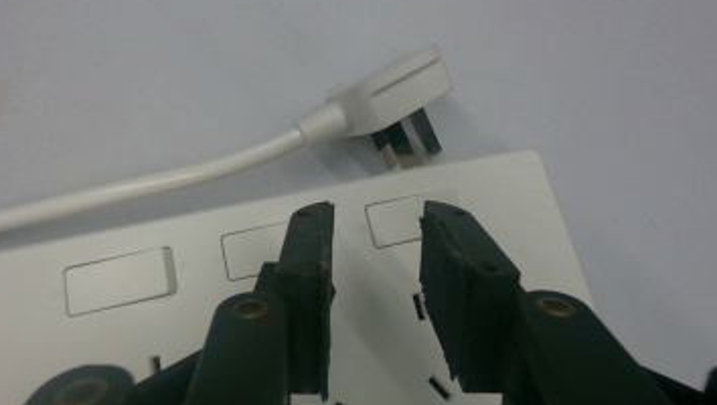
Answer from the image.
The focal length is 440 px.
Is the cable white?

Yes, the cable is white.

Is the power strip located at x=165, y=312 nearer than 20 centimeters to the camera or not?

yes

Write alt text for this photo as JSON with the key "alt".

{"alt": "Black gripper jaws over a white power strip, with a white plug and cable lying behind it"}

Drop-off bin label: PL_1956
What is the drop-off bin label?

The drop-off bin label is PL_1956.

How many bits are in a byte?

Eight bits

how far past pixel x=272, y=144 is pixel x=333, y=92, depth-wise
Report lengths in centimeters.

around 3.2 centimeters

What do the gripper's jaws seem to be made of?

They seem to be made of black plastic.

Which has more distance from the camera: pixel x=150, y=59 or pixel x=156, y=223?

pixel x=150, y=59

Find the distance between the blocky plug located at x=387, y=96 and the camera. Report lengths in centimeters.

around 13.8 centimeters

